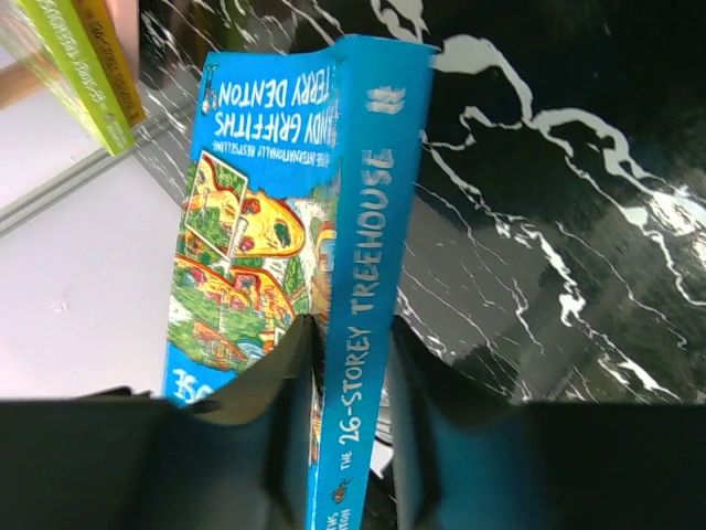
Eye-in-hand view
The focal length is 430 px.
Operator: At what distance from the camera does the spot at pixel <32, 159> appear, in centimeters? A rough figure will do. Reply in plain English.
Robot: The distance from the camera to the spot at pixel <32, 159> is 76cm.
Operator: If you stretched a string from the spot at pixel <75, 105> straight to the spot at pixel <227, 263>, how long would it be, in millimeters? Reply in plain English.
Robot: Going straight from the spot at pixel <75, 105> to the spot at pixel <227, 263> covers 229mm.
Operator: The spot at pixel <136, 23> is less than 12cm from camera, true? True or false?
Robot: false
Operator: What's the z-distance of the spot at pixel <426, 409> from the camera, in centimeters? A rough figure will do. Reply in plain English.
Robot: The spot at pixel <426, 409> is at a depth of 7cm.
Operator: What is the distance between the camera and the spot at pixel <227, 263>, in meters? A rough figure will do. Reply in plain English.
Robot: From the lens, the spot at pixel <227, 263> is about 0.20m away.
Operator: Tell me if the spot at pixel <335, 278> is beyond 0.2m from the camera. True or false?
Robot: false
